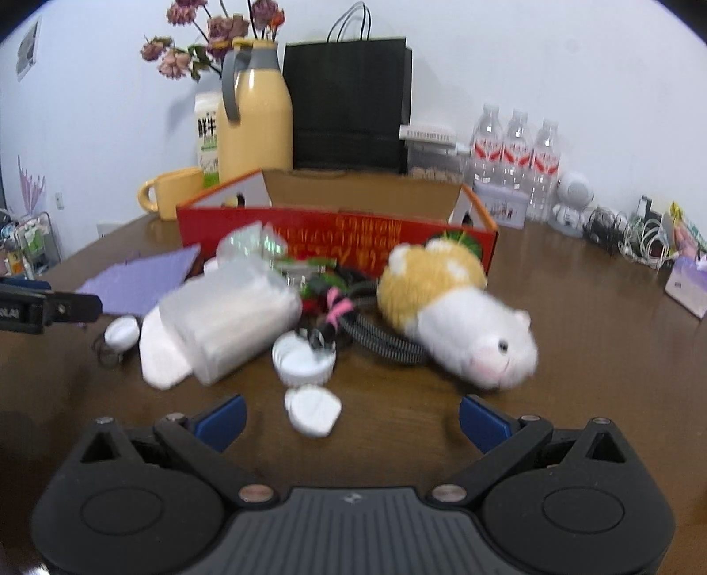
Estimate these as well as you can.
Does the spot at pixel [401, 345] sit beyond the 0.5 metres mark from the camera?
No.
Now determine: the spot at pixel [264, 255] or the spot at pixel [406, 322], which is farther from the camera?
The spot at pixel [264, 255].
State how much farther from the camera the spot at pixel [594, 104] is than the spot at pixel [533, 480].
About 0.384 metres.
